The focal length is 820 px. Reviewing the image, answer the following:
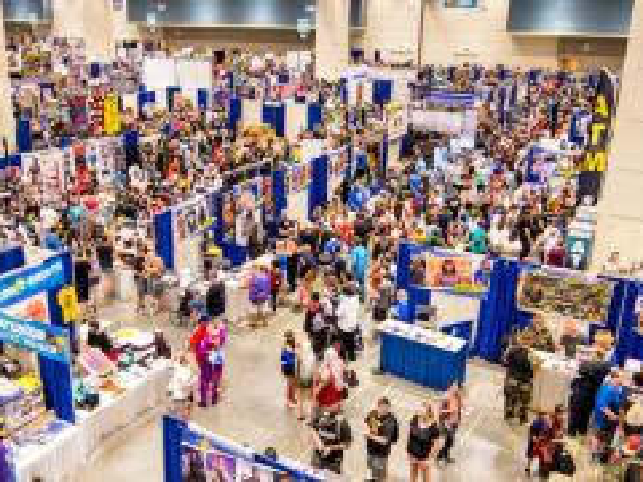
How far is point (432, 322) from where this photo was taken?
12560 millimetres

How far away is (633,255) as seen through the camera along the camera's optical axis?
13.9 m

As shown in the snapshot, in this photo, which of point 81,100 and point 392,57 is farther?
point 392,57

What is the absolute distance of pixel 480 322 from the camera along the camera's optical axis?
12448mm

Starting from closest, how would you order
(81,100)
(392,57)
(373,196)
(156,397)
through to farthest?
(156,397) < (373,196) < (81,100) < (392,57)

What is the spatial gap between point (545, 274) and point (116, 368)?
599 cm

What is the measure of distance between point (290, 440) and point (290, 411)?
72cm

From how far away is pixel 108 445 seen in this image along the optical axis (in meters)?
9.77

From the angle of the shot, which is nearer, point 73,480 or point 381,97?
point 73,480

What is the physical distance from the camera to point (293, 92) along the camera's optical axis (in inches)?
1281

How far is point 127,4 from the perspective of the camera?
5368 cm

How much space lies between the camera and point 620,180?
13662 mm

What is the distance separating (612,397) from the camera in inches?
387

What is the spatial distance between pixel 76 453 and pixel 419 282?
5.72 meters

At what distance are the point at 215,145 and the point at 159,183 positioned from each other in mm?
4348

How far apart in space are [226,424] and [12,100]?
19.2 metres

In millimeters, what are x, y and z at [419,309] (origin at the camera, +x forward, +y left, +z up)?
(12488, -1419, -1022)

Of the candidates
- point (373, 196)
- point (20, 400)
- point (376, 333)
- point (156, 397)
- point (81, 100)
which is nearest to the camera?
point (20, 400)

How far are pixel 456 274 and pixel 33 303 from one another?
6028 mm

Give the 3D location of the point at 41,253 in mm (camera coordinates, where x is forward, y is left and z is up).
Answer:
(12503, 4434, -192)

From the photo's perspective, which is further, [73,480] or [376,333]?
[376,333]

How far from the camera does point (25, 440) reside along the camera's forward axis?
8.84 metres

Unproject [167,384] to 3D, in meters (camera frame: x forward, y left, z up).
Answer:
(10.76, 2.07, -1.92)
